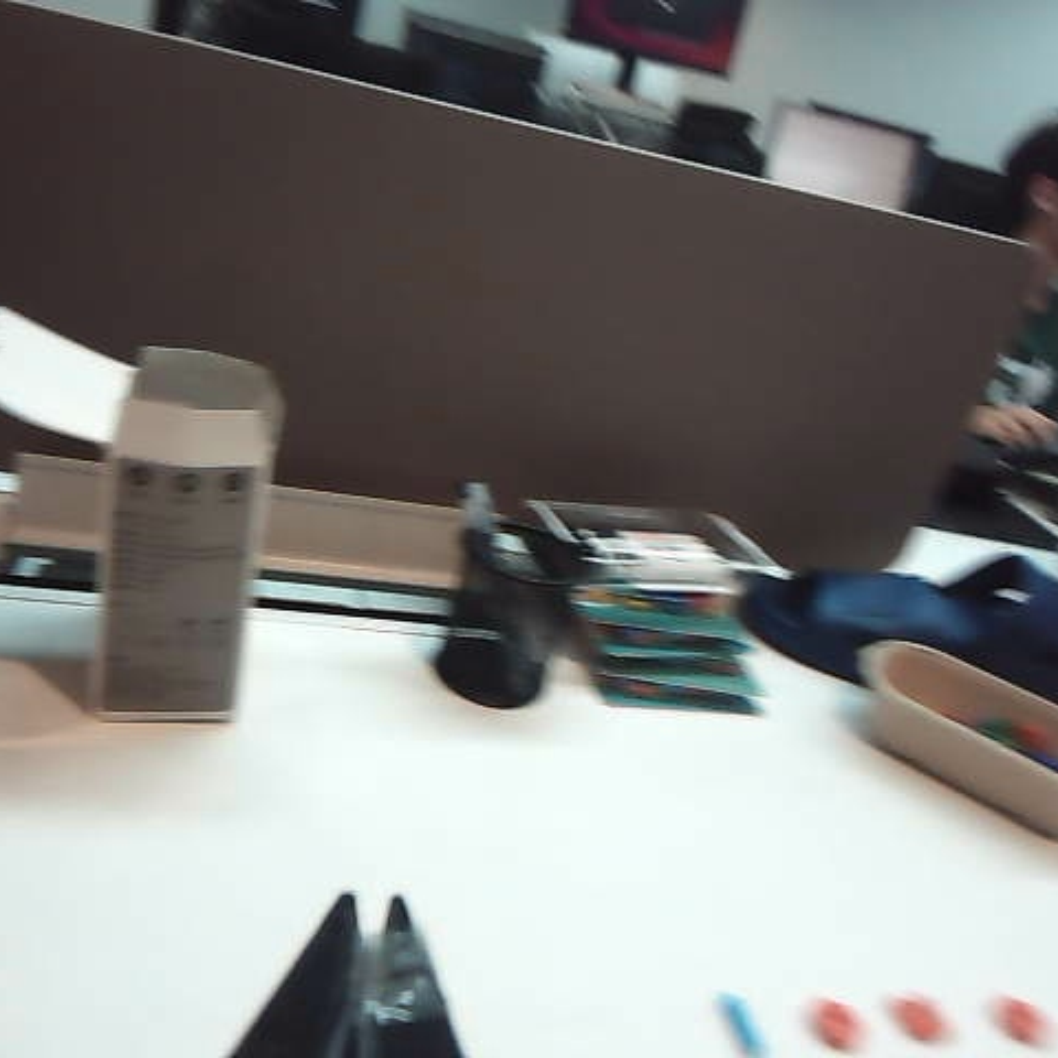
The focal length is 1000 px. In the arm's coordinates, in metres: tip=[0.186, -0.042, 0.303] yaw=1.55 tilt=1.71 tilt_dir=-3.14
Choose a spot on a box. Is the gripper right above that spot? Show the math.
Box: at (186, 424)
Going straight down, the gripper lands: below the picture
Offset right in the picture ≈ -0.120 m
Offset up in the picture ≈ 0.405 m
Picture right, in the arm's axes = (cos(yaw), sin(yaw)) = (cos(1.55), sin(1.55)) = (0.021, 1.000)
Picture up, in the arm's axes = (-sin(yaw), cos(yaw)) = (-1.000, 0.021)
Move = offset right · picture right + offset up · picture up = -0.120 · (0.021, 1.000) + 0.405 · (-1.000, 0.021) = (-0.408, -0.111) m
Goal = tip + move = (0.186, -0.042) + (-0.408, -0.111) = (-0.222, -0.153) m
Distance to move = √((-0.408)² + (-0.111)²) = 0.423 m
Lined up (within 0.02 m)? 0.423 ≥ 0.02, so no
